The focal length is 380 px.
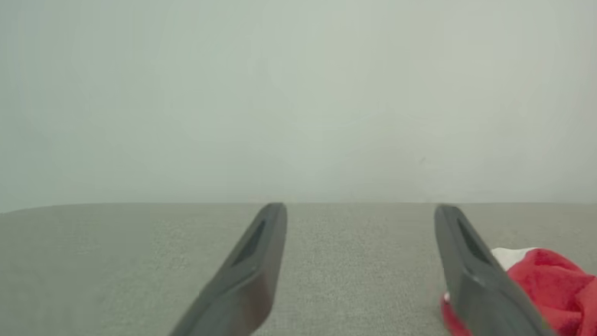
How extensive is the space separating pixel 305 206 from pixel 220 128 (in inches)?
8.52

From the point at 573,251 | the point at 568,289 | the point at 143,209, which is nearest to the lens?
the point at 568,289

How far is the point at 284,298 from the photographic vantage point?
27.9 cm

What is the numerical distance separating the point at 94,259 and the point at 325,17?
40.9 centimetres

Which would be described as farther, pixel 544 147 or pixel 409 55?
pixel 544 147

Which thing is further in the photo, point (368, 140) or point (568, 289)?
point (368, 140)

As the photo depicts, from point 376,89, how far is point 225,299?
1.740 feet

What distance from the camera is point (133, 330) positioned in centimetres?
25.5

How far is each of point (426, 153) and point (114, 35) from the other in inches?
19.06

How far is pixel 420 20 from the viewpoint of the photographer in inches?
21.14

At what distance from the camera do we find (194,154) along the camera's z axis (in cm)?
58.9

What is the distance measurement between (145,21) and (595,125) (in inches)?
29.22

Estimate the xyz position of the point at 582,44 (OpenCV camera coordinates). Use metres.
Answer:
(0.458, -0.204, 0.556)

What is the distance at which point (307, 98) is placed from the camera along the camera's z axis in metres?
0.568

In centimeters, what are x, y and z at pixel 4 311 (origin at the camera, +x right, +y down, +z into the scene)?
(-21.4, 10.5, 28.0)

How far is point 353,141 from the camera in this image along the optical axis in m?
0.594

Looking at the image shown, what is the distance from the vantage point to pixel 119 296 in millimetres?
288

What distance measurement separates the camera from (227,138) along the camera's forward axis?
584 mm

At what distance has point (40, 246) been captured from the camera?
1.190 feet

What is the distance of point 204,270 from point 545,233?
14.16 inches

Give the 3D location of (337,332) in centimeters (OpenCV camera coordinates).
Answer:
(2.7, 11.5, 24.7)

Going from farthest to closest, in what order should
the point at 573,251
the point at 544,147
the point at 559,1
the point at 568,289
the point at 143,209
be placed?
the point at 544,147
the point at 559,1
the point at 143,209
the point at 573,251
the point at 568,289

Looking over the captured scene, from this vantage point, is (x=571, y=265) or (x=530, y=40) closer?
(x=571, y=265)
